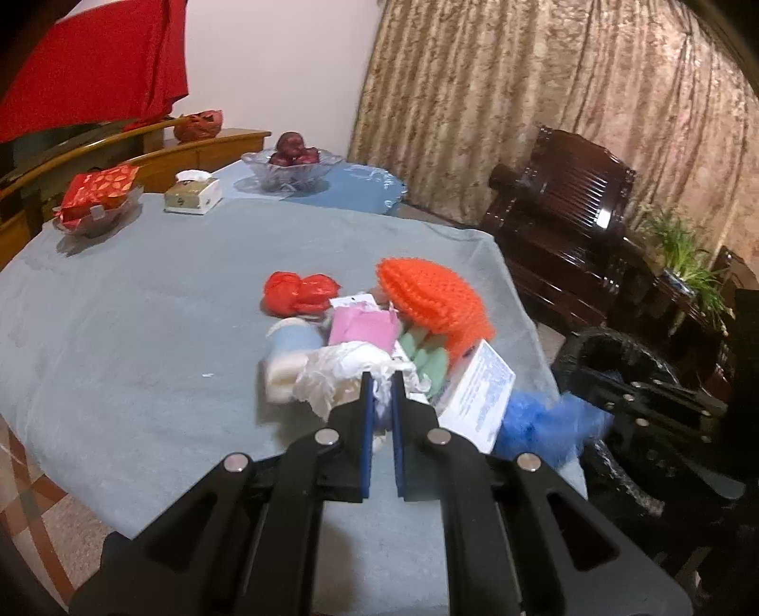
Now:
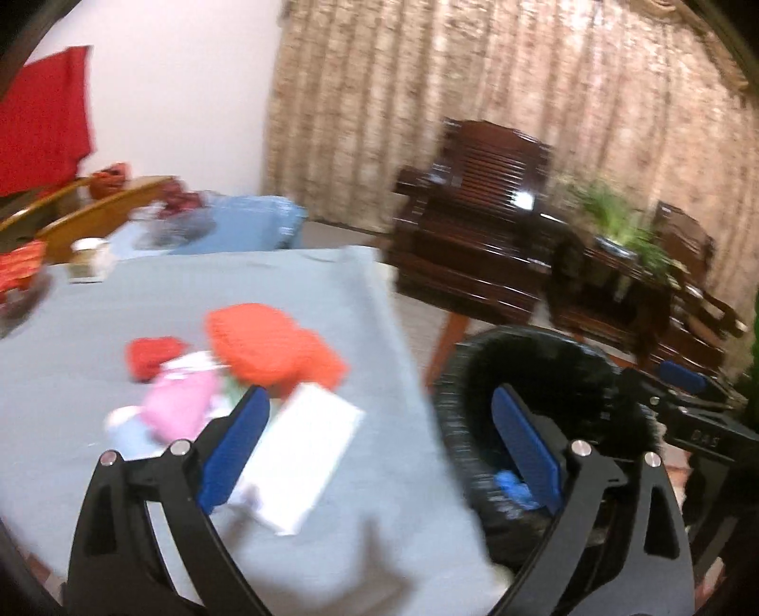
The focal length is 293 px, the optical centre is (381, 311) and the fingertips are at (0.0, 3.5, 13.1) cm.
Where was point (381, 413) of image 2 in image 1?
[522, 378]
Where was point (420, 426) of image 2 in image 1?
[553, 392]
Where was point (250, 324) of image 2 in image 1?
[430, 276]
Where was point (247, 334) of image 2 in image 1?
[429, 284]
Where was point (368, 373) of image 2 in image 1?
[507, 343]
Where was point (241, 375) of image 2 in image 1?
[418, 320]
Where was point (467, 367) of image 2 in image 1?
[581, 354]
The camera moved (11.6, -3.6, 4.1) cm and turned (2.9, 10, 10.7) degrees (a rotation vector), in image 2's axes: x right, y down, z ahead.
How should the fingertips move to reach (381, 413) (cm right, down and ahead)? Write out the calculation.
Same point in image 1: (522, 378)
Lens distortion: too large to triangulate
Depth by eye: about 27.7 cm
Right of the camera: about 0.0 cm
Down from the camera: about 10.2 cm
From the fingertips = (right, down, depth) - fingertips = (0.0, 10.2, 27.7) - (0.0, 3.5, 13.1) = (0.0, 6.7, 14.6) cm
Is that point where the fingertips would close? no
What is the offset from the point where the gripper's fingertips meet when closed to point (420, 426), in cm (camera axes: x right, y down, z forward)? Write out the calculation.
Same point in image 1: (553, 392)
Lens distortion: too large to triangulate
Depth by eye: about 25.7 cm
Right of the camera: about 3.7 cm
Down from the camera: about 10.8 cm
From the fingertips = (right, down, depth) - fingertips = (3.7, 10.8, 25.7) - (0.0, 3.5, 13.1) = (3.7, 7.3, 12.6) cm
Is that point where the fingertips would close? no
